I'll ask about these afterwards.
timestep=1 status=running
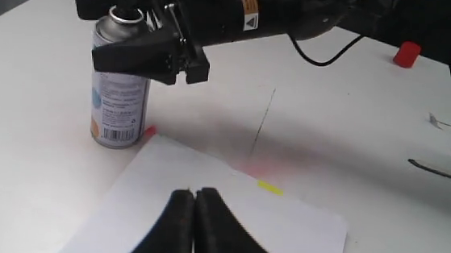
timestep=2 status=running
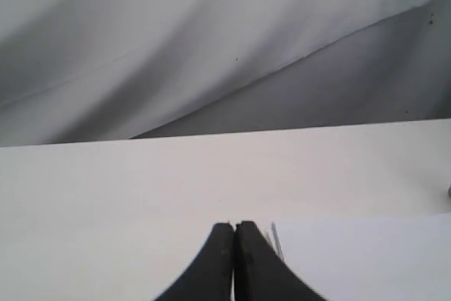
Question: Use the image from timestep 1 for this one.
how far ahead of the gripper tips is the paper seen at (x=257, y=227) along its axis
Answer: about 23.9 cm

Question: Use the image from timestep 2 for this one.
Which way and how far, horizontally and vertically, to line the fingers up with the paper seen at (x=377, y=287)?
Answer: 14.8 cm right, 18.1 cm down

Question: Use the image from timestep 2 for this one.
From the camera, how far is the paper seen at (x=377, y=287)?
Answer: about 38.5 cm

